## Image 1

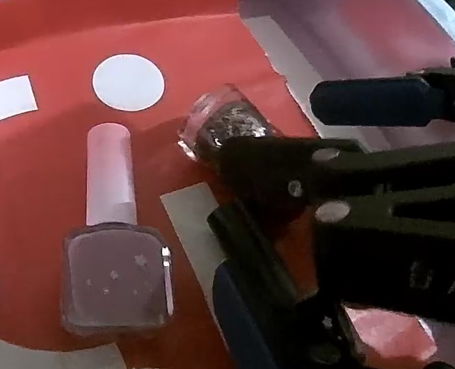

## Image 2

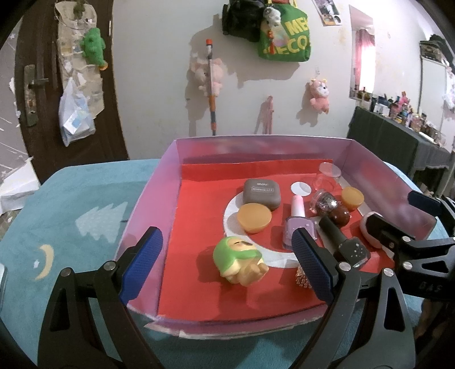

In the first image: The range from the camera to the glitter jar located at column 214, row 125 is 6.2 in.
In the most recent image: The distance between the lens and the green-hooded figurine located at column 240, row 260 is 4.8 in.
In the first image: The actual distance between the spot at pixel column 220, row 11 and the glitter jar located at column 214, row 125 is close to 3.8 in.
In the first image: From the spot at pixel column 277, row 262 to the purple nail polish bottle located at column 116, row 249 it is 2.2 in.
